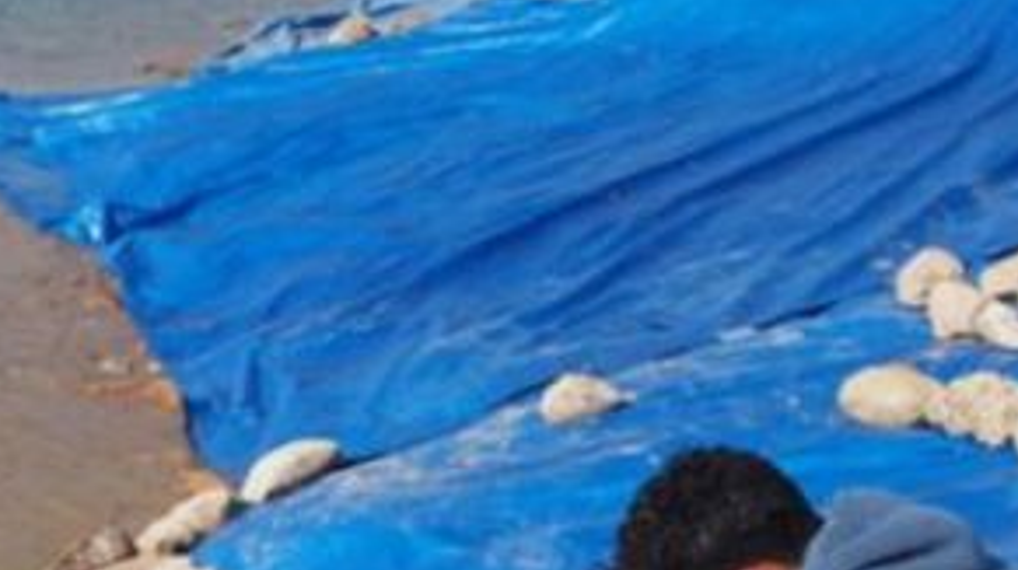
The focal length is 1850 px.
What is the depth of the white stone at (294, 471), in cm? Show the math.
Opposite edges: (235, 494), (338, 443)
Physical size ≈ 40.5 cm
Size in pixels = sqrt((338 - 235)^2 + (494 - 443)^2) = 115 px
Depth = focal length * physical size / size in pixels = 1850 * 40.5 / 115 = 651.5 cm
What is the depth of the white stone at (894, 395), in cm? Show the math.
Opposite edges: (835, 393), (936, 393)
Physical size ≈ 31.9 cm
Size in pixels = 936 - 835 = 101 px
Depth = focal length * physical size / size in pixels = 1850 * 31.9 / 101 = 584.3 cm
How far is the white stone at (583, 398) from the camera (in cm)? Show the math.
Opposite edges: (537, 409), (628, 394)
Physical size ≈ 31.9 cm
Size in pixels = sqrt((628 - 537)^2 + (409 - 394)^2) = 92 px
Depth = focal length * physical size / size in pixels = 1850 * 31.9 / 92 = 641.5 cm
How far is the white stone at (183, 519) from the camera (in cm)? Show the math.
Opposite edges: (139, 554), (231, 491)
Physical size ≈ 38.5 cm
Size in pixels = sqrt((231 - 139)^2 + (554 - 491)^2) = 112 px
Depth = focal length * physical size / size in pixels = 1850 * 38.5 / 112 = 635.9 cm
